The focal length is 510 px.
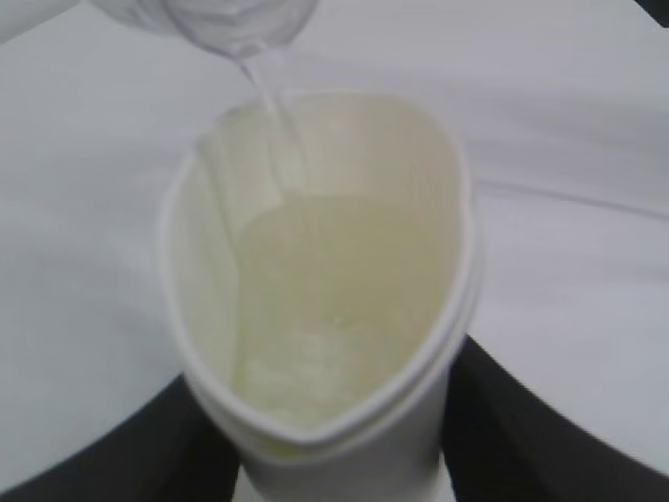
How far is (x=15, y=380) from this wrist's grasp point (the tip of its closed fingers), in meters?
0.133

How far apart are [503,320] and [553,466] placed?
5.98 inches

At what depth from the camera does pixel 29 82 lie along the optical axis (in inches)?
13.06

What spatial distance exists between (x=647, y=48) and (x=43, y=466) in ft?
1.581

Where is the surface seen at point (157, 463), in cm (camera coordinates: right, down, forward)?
(-2.4, 3.1, 7.0)

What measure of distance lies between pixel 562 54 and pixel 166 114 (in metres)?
0.297

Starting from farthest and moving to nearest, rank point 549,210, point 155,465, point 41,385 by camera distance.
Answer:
point 549,210, point 41,385, point 155,465

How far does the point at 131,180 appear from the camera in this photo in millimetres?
267

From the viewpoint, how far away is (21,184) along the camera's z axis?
26.0 cm

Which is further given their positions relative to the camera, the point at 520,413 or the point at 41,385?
the point at 41,385

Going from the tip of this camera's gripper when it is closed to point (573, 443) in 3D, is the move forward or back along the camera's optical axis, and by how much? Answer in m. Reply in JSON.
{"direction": "back", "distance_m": 0.047}

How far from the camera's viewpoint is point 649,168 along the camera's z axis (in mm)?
296

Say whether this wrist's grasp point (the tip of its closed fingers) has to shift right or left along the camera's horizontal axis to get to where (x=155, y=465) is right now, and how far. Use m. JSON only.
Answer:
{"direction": "left", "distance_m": 0.027}

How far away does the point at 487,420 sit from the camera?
0.083m

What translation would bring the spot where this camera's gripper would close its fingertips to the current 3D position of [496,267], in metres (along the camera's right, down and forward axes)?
(0.070, -0.019, 0.114)

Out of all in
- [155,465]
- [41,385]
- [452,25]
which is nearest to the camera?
[155,465]

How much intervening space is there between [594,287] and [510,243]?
0.040m

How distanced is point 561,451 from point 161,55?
0.376m

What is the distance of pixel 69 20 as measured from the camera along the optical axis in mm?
403

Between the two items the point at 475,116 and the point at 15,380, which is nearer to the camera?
the point at 15,380

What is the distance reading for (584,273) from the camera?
9.26 inches

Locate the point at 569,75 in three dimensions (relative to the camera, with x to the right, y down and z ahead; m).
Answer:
(0.167, -0.116, 0.373)

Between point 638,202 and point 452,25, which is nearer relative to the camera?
point 638,202

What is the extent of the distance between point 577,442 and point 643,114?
1.090 ft

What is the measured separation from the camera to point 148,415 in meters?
0.083

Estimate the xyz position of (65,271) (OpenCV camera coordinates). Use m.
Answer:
(-0.117, 0.015, 0.222)

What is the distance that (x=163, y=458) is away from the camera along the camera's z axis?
2.80 inches
